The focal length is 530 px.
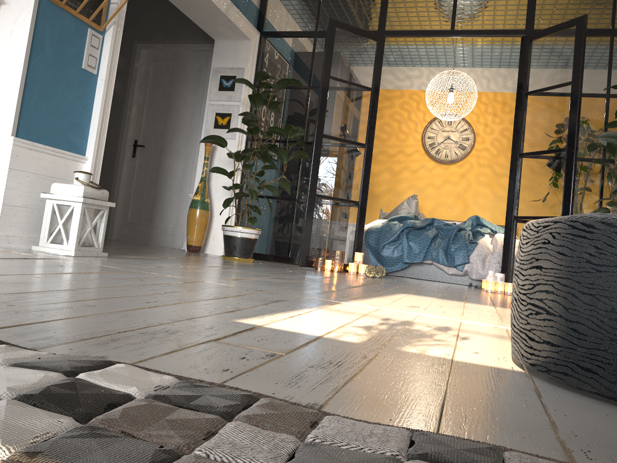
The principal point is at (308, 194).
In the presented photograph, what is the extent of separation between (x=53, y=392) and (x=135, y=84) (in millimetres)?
6076

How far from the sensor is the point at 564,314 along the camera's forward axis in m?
1.01

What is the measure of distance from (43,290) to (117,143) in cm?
494

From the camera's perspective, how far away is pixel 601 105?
181 inches

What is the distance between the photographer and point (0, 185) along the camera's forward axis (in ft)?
9.35

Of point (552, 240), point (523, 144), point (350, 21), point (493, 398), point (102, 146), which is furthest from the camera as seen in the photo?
point (350, 21)

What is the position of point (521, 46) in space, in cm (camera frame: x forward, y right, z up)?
(485, 194, 135)

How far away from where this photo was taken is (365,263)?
5526 mm

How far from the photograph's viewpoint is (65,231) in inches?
117

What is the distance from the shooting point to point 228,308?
1601mm

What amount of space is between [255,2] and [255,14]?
4.9 inches

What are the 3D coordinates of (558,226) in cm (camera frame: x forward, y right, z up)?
(107, 50, -6)

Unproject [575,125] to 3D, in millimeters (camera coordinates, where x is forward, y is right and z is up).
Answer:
(4230, 2116, 555)

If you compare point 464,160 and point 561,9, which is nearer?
point 561,9

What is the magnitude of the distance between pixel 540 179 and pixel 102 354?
14.0 ft

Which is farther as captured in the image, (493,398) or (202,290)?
(202,290)

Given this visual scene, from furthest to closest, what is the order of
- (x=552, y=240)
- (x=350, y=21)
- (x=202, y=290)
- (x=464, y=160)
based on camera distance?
(x=464, y=160), (x=350, y=21), (x=202, y=290), (x=552, y=240)

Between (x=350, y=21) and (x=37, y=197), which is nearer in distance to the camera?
(x=37, y=197)

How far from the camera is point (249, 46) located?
18.0ft

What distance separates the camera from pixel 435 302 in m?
2.74

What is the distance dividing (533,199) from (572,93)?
36.0 inches

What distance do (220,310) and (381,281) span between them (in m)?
2.69

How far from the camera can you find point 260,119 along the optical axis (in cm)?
553
